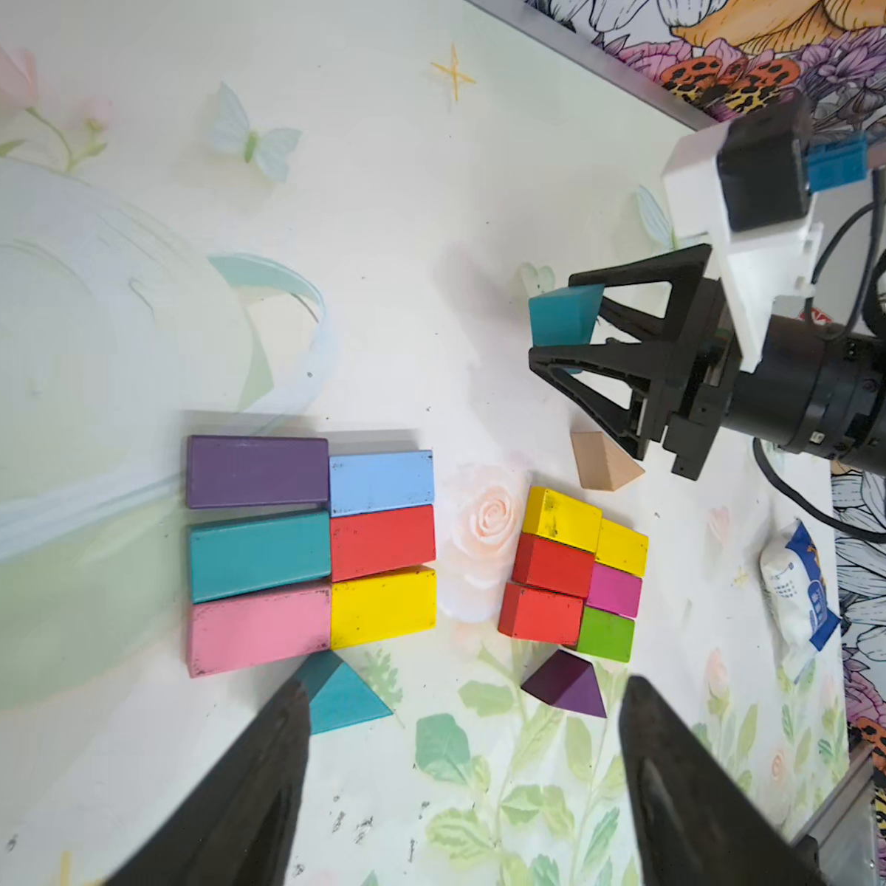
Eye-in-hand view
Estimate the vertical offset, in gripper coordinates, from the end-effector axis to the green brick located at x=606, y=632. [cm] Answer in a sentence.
For the arm to point straight at the green brick located at x=606, y=632, its up/down shift in the gripper's frame is 19.8 cm down.

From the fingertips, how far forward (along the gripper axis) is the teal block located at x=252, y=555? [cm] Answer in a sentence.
The teal block located at x=252, y=555 lies ahead of the gripper tips, along the gripper axis, by 11.2 cm.

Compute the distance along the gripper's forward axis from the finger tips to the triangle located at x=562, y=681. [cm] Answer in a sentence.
The axial distance from the jaws to the triangle located at x=562, y=681 is 15.6 cm.

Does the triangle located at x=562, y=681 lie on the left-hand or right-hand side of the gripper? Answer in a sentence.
In the photo, the triangle located at x=562, y=681 is found to the right of the gripper.

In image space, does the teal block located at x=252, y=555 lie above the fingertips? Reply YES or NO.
YES.

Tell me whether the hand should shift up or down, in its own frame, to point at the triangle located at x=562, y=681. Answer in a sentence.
In the gripper frame, the vertical direction toward the triangle located at x=562, y=681 is down.

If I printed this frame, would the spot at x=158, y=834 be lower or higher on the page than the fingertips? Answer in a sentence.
In the frame, the spot at x=158, y=834 appears lower than the fingertips.

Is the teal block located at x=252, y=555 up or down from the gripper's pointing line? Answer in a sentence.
To aim directly at the teal block located at x=252, y=555, the end effector must shift, in its own frame, down.

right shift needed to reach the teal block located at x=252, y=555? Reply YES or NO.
NO

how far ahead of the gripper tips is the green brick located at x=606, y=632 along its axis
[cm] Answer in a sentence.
In the gripper's forward direction, the gap from the tips to the green brick located at x=606, y=632 measures 19.7 cm.

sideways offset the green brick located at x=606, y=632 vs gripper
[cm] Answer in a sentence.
The left-right offset of the green brick located at x=606, y=632 with respect to the end effector is 9.9 cm right.

